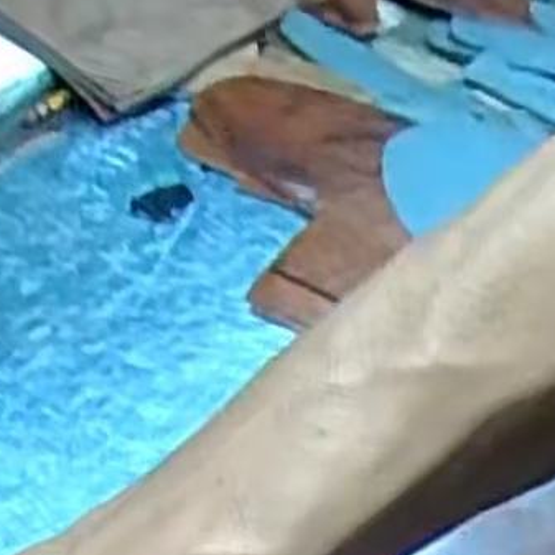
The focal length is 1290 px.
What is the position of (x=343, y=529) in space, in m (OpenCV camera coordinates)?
(0.015, 0.058, 0.295)

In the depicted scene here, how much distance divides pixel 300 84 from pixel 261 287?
0.198 meters

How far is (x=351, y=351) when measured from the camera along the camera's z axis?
31.2 centimetres

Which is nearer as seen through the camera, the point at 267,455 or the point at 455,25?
the point at 267,455

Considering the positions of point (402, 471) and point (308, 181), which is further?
point (308, 181)

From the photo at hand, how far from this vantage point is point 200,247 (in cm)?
64.9

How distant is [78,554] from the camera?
0.978 feet

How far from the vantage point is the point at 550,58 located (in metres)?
0.869

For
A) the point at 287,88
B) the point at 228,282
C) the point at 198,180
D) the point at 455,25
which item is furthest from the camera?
the point at 455,25

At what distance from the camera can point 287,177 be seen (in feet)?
2.258

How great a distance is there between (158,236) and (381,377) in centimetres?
35.4

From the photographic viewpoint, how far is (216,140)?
707mm

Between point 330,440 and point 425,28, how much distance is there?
0.635 m

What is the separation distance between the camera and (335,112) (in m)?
0.753

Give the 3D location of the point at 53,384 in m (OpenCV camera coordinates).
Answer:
(-0.096, 0.046, 0.549)

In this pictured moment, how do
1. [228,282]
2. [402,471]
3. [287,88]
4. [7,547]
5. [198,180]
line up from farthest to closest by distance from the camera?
[287,88] > [198,180] > [228,282] > [7,547] > [402,471]

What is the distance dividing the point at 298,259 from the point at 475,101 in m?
0.248

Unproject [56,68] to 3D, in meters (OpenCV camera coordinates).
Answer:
(-0.122, -0.115, 0.725)

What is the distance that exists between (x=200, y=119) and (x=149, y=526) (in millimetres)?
450

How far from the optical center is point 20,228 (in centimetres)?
63.3

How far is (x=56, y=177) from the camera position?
2.194ft

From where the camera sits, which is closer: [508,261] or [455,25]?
[508,261]

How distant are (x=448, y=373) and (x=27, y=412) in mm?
272
